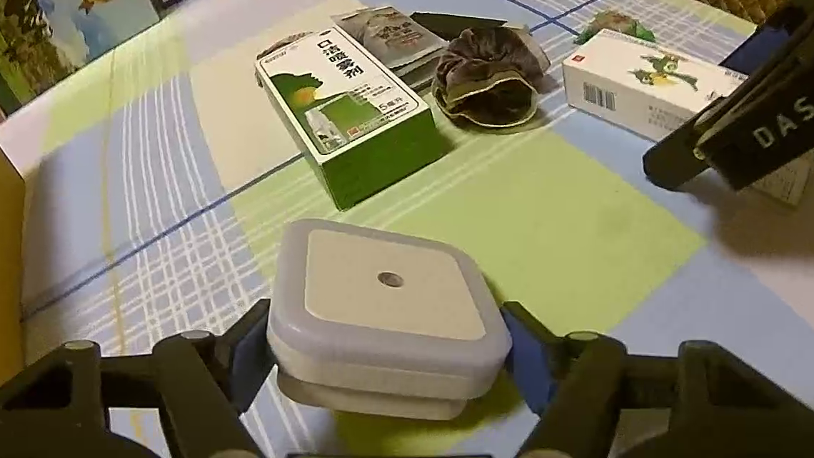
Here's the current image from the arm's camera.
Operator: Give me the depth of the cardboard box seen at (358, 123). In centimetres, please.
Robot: 23.7 cm
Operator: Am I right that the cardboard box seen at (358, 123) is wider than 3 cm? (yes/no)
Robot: Yes
